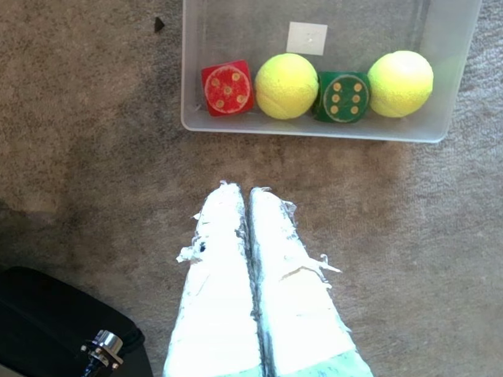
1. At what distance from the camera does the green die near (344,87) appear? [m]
0.393
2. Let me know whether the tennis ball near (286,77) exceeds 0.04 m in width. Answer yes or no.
yes
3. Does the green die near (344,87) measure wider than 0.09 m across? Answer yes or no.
no
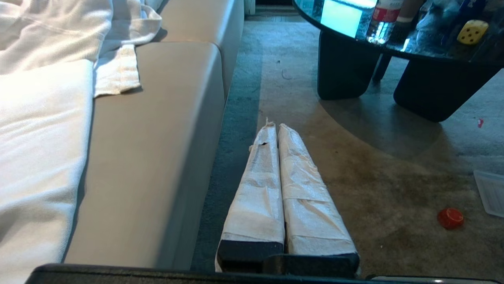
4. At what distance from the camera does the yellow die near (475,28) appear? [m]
0.682
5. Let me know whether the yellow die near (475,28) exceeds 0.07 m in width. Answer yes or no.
no
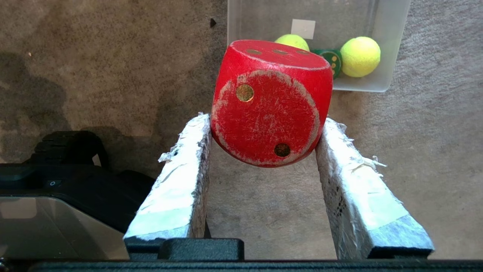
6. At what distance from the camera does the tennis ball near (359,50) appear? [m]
0.387
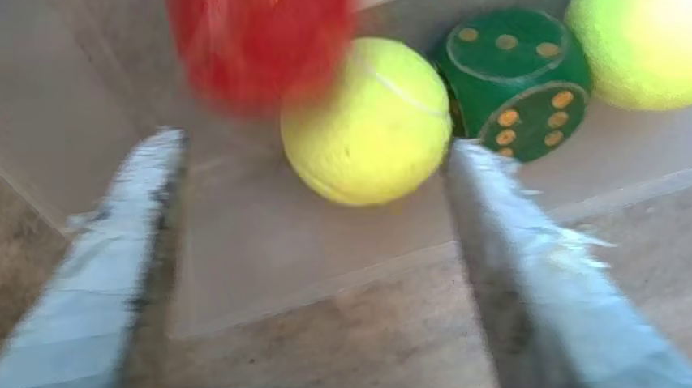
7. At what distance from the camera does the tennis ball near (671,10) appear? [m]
0.174
